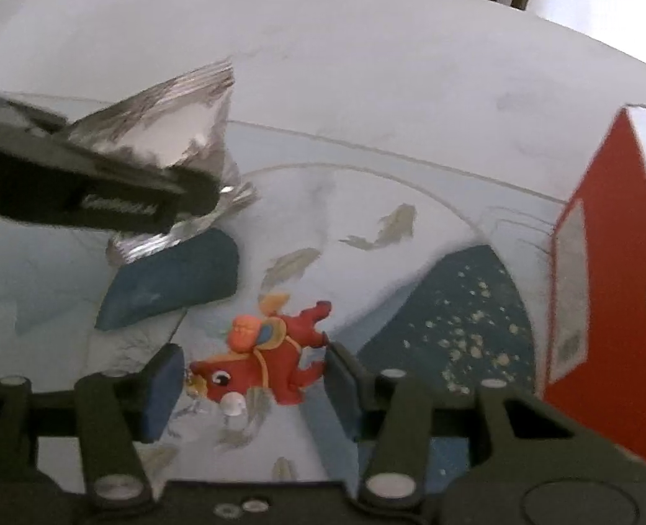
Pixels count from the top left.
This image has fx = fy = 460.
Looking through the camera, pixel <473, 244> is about 0.27 m away.
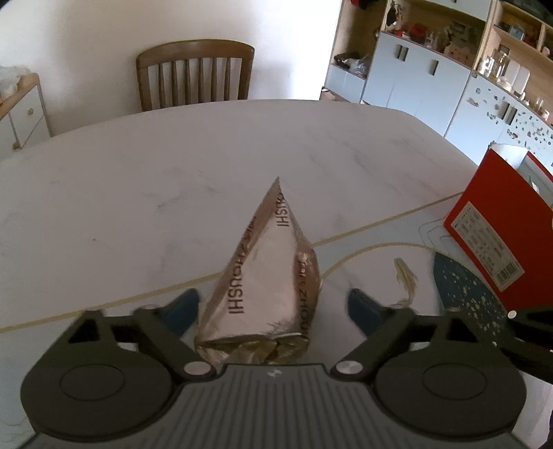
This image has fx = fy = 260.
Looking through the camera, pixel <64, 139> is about 0.27 m away.
